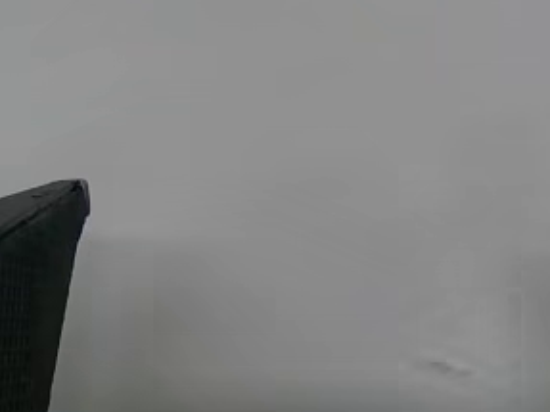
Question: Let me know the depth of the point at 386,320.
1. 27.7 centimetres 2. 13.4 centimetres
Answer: 2

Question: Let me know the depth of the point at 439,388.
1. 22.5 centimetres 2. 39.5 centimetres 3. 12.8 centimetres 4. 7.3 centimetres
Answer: 3

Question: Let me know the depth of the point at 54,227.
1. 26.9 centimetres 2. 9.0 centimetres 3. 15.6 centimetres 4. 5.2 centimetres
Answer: 2

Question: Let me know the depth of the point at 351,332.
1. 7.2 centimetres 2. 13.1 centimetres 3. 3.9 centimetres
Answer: 2

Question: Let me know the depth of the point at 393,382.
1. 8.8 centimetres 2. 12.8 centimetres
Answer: 2

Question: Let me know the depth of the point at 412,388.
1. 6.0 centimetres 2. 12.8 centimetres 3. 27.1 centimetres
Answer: 2

